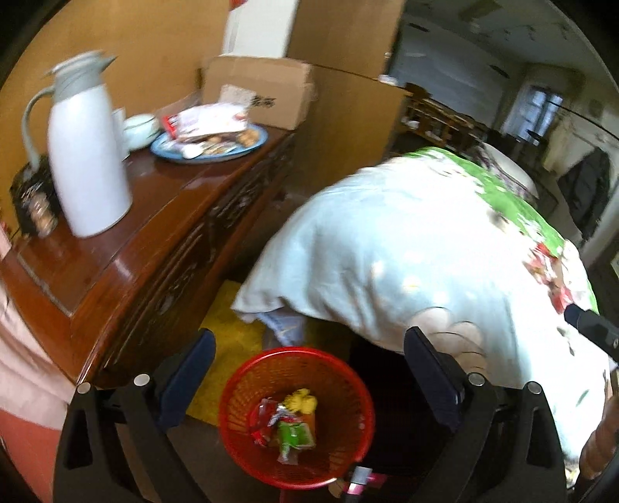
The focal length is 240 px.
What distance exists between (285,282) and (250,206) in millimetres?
441

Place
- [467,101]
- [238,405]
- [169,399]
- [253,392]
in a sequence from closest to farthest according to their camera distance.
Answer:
[169,399], [238,405], [253,392], [467,101]

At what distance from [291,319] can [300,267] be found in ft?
0.496

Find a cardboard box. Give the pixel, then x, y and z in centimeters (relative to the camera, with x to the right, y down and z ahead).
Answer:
(259,91), at (-18.1, -59.4, 65.6)

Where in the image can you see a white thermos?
[87,166]

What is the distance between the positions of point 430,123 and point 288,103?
1497mm

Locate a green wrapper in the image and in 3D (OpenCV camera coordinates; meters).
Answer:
(294, 435), at (-0.028, 0.280, 0.314)

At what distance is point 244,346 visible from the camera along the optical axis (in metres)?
0.494

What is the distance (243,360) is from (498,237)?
57.4 cm

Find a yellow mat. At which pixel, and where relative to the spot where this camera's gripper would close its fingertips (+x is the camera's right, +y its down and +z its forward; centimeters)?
(228, 333), offset (-18.9, 12.5, 37.5)

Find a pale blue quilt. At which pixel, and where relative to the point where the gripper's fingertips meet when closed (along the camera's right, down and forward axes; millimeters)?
(406, 252), offset (105, -47, 120)

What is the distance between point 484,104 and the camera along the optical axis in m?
2.433

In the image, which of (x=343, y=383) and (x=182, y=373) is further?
(x=343, y=383)

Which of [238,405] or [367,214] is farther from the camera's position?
[238,405]

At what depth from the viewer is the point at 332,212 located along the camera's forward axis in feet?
0.903

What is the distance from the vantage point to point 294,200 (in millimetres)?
1186

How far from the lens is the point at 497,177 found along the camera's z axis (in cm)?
148.3

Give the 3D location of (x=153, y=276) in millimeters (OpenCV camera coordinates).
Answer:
(-233, 19, 296)

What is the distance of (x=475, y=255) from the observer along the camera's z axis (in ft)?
0.913

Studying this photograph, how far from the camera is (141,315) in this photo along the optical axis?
0.285 metres

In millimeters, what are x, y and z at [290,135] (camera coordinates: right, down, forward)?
(-80, -474, 793)

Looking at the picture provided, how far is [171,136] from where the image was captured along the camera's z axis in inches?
20.01

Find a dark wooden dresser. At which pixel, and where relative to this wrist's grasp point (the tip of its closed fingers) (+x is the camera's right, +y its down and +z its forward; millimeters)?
(163, 232), offset (-234, -83, 191)
